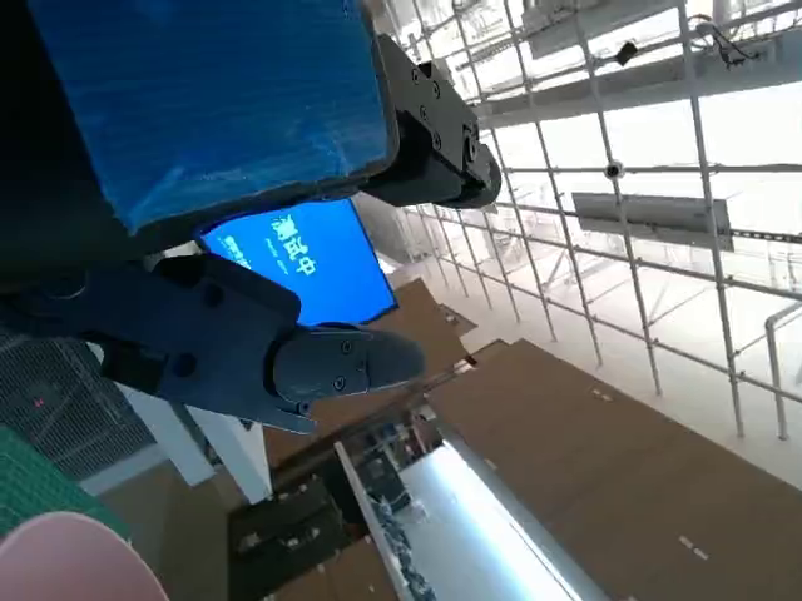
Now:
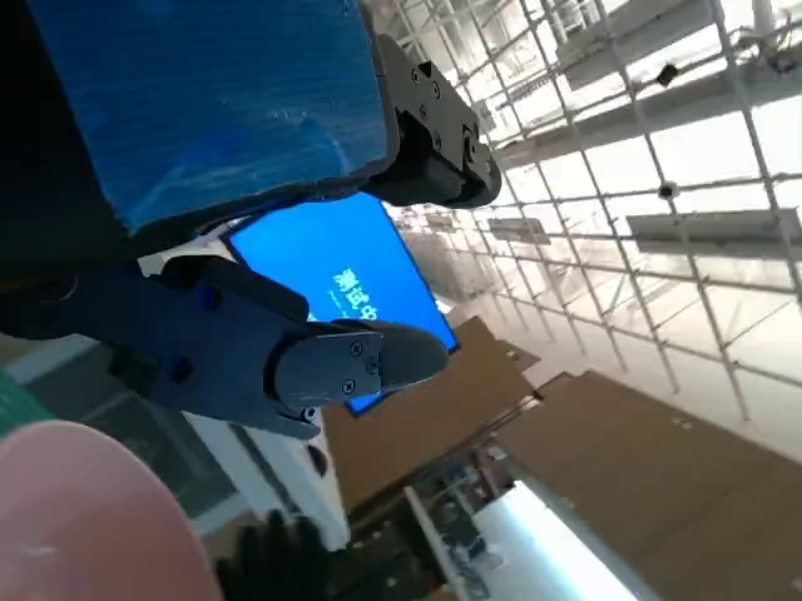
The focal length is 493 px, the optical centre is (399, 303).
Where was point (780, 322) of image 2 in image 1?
[699, 305]
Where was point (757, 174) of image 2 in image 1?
[696, 163]
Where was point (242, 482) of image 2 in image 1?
[163, 437]
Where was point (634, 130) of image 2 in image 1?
[589, 107]
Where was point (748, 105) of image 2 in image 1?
[697, 94]
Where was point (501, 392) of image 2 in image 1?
[437, 355]
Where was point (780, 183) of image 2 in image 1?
[715, 173]
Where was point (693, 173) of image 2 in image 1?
[638, 156]
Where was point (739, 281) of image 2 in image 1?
[668, 264]
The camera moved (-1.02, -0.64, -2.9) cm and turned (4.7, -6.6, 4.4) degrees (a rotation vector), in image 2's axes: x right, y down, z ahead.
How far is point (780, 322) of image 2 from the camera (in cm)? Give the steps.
Match in image 1: (699, 305)
Lens distortion: small
With the camera's turn undone = (699, 305) rotated by (-4.7, 6.6, -4.4) degrees = (785, 320)
Parallax in x = 785 - 780 = 5 px, too small to triangulate
Estimated depth ~ 264.8 cm
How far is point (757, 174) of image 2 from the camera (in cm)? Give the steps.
Match in image 1: (696, 163)
Lens distortion: small
With the camera's turn undone = (696, 163) rotated by (-4.7, 6.6, -4.4) degrees = (760, 171)
Parallax in x = 760 - 757 = 3 px, too small to triangulate
Estimated depth ~ 231.8 cm
